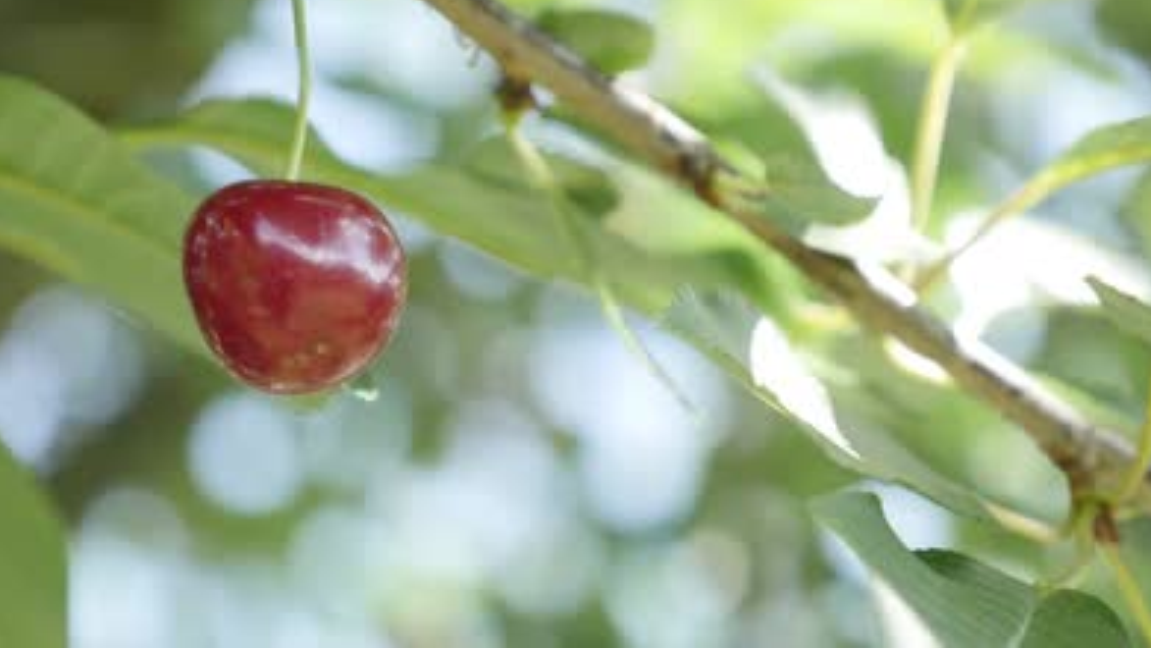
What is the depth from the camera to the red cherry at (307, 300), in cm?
69.9
